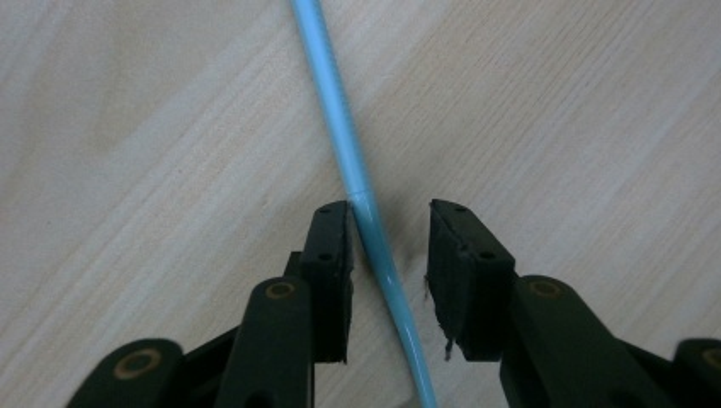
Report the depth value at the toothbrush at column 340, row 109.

108 millimetres from the camera.

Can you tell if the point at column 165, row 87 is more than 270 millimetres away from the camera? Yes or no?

no

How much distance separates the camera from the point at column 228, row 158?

Roughly 113 millimetres from the viewpoint.

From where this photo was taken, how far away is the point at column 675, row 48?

Somewhere near 121 millimetres.

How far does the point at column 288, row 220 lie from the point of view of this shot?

Estimated at 116 millimetres.

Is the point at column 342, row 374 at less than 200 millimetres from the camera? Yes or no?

yes

